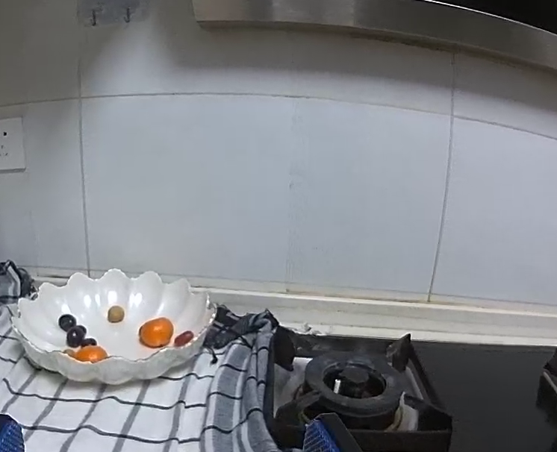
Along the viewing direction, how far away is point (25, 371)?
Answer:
About 51.6 cm
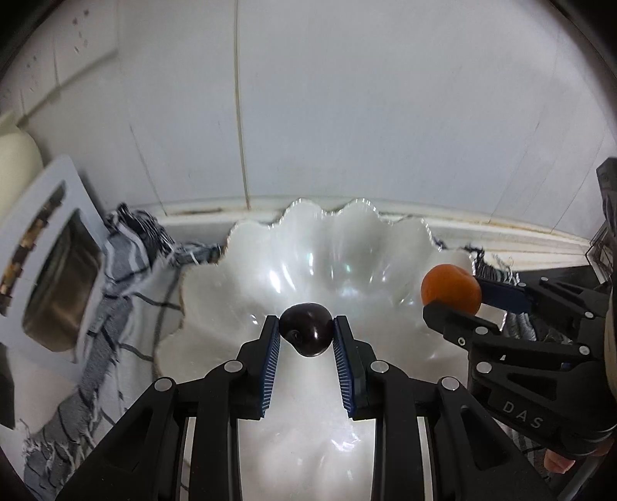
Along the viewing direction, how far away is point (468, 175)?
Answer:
About 21.9 cm
